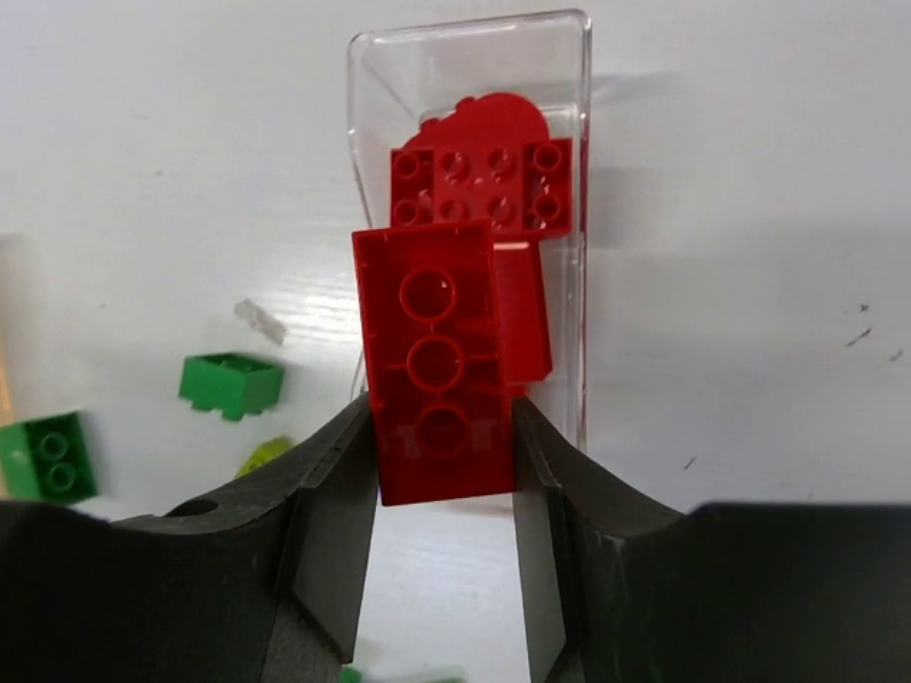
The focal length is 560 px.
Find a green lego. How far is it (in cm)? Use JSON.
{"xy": [238, 384], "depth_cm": 23.9}
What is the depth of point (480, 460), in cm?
13.2
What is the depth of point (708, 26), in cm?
22.1
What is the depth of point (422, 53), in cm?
24.6
